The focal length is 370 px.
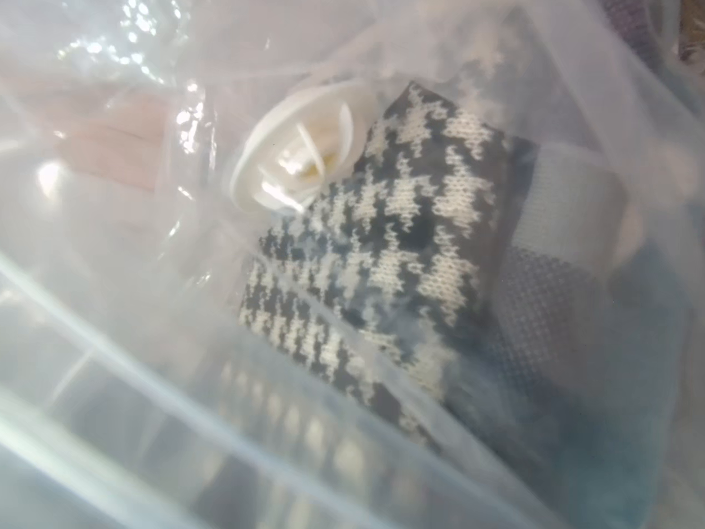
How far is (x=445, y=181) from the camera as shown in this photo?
11.6 centimetres

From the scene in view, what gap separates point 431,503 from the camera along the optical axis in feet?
0.327

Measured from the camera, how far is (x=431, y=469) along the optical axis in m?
0.102

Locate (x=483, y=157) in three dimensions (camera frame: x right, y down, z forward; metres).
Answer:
(0.040, -0.031, 0.113)

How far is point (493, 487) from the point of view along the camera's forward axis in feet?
0.333

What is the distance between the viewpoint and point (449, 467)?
8.9cm

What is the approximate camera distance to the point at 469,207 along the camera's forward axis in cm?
11.2

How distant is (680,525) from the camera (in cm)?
13.6

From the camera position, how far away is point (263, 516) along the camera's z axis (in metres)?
0.115

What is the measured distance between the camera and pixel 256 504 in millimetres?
81
